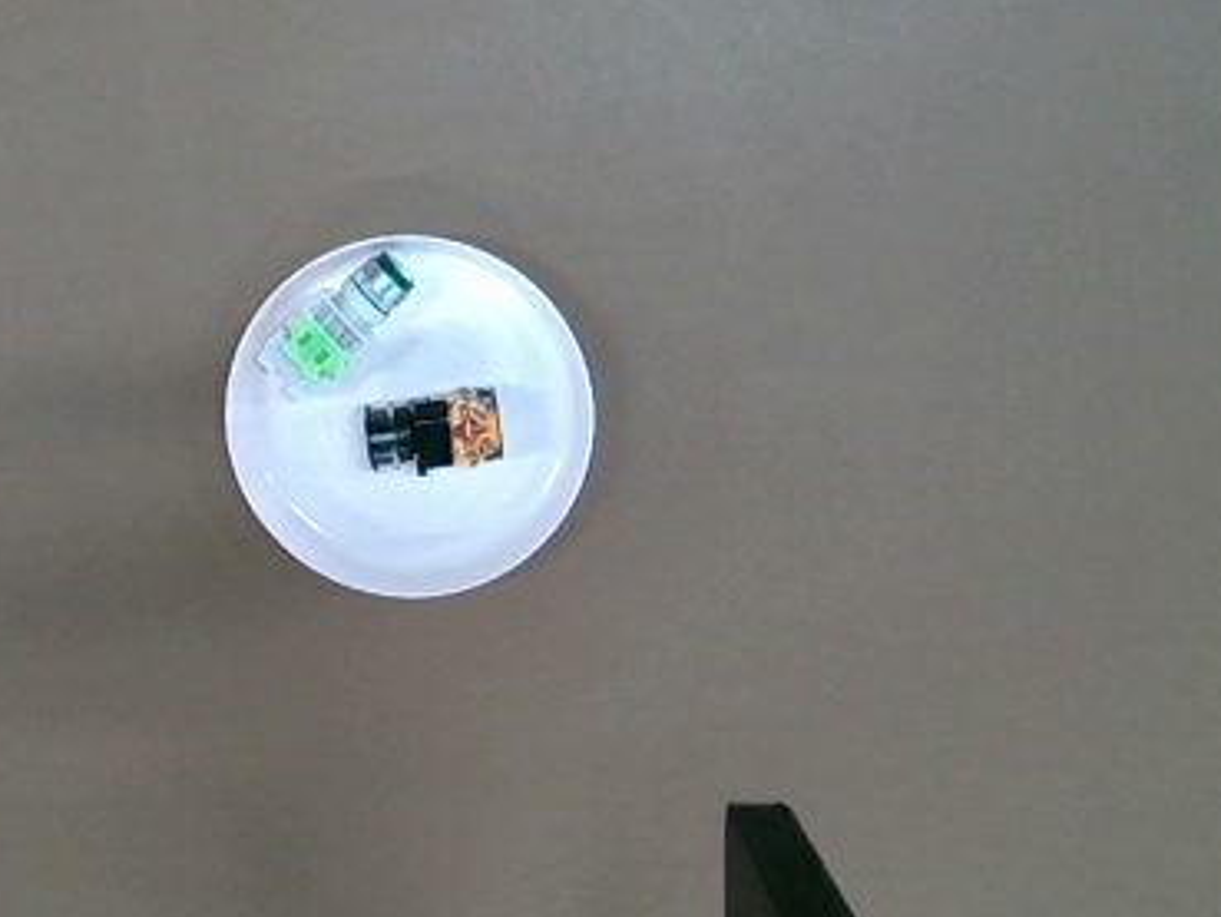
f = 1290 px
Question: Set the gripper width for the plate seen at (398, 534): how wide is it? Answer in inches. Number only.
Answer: 7

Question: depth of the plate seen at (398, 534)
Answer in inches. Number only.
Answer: 26

